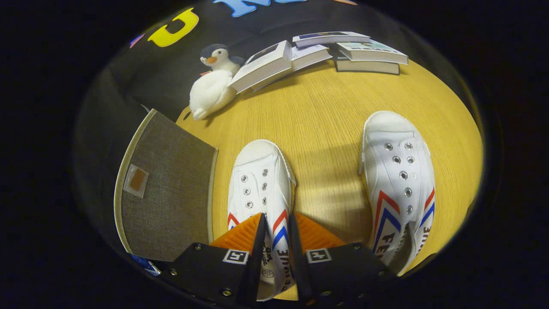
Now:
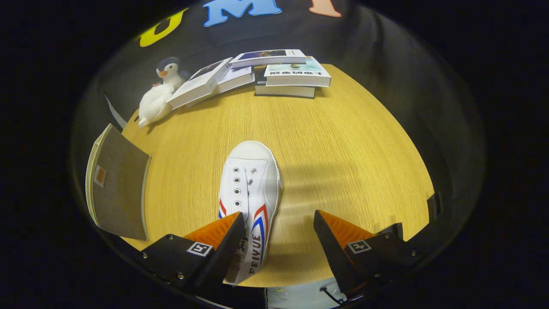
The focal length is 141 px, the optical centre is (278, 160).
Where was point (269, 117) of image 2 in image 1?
[372, 92]
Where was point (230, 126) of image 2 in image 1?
[333, 102]
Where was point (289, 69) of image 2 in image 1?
[364, 46]
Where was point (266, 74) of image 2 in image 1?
[347, 49]
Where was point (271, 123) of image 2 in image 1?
[379, 98]
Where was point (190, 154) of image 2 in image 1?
[285, 140]
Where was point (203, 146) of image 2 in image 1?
[302, 127]
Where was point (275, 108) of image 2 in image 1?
[372, 83]
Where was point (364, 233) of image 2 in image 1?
on the gripper
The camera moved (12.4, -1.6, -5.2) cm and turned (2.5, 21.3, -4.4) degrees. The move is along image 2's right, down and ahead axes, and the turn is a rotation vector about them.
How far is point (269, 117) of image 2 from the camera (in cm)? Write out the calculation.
Match in image 1: (372, 92)
Lens distortion: too large to triangulate
Estimated depth ≈ 29.7 cm
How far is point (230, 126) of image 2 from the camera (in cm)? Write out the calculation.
Match in image 1: (333, 102)
Lens distortion: too large to triangulate
Estimated depth ≈ 29.2 cm
